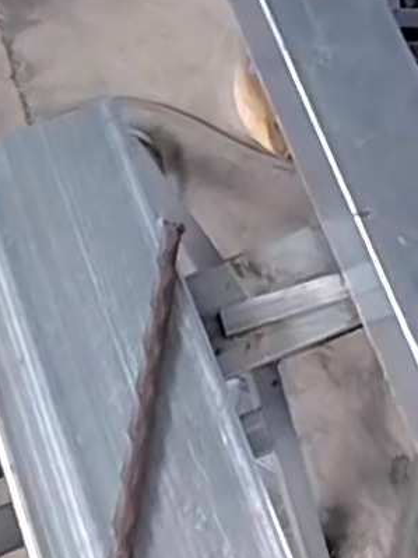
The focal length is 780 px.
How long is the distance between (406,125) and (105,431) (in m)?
0.27

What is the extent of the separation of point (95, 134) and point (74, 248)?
0.267 ft

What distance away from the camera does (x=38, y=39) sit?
1279 mm

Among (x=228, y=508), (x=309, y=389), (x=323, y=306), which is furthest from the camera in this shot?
(x=309, y=389)

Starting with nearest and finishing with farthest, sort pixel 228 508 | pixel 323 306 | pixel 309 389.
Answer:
pixel 228 508
pixel 323 306
pixel 309 389

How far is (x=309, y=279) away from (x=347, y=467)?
2.260 feet

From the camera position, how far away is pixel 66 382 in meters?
0.50

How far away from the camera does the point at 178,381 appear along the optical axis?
0.49 m

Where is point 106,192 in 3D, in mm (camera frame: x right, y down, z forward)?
(-69, -59, 526)

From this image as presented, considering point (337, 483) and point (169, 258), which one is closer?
point (169, 258)

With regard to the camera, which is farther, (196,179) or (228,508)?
(196,179)

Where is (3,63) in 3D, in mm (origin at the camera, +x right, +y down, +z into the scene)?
(-342, -358, 1265)

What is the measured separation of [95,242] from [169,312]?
0.232 feet

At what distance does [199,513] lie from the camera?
1.586 ft

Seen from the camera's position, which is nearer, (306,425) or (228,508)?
(228,508)

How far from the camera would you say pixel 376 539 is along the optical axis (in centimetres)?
116.6

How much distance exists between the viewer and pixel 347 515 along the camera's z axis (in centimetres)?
118.0

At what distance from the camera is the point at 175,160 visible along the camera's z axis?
1.25 m

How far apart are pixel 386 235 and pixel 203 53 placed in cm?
89.6

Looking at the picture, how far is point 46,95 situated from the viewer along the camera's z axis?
1.26 m

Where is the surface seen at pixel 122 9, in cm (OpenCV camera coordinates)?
(-14.8, -46.1, 130.8)

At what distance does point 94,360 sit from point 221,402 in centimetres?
8.5

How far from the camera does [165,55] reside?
130.3cm
